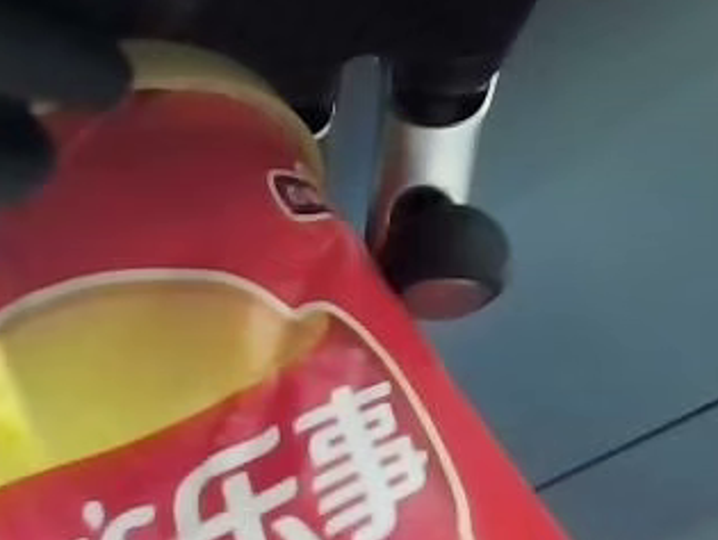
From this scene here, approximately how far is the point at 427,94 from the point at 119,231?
0.050 m

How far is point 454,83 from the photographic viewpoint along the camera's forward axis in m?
0.099

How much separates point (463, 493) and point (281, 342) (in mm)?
24

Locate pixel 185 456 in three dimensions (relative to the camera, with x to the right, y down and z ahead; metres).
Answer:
(-0.017, 0.018, 0.066)

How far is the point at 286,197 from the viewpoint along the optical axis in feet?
0.274

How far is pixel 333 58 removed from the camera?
8.9cm

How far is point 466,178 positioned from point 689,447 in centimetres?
21.2

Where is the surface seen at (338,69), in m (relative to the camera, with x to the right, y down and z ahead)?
(-0.003, -0.024, 0.093)

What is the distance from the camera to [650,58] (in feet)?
1.063

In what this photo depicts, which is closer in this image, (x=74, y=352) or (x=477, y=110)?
(x=74, y=352)

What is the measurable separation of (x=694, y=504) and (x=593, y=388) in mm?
55

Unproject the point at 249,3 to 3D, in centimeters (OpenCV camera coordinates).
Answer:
(-1.2, -2.7, 7.7)

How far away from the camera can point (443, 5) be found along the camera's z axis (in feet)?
0.269

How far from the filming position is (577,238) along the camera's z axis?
0.320 metres

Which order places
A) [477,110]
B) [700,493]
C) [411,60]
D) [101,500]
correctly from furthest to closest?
[700,493] > [477,110] > [411,60] > [101,500]

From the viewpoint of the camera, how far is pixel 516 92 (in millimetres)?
338

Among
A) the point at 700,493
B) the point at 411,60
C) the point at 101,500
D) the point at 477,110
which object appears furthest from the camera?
the point at 700,493

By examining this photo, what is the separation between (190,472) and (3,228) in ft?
0.108

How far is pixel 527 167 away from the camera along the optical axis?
33.1 centimetres

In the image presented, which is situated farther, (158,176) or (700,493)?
(700,493)

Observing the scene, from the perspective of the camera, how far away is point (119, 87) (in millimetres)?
63

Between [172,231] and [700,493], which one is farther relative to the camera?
[700,493]
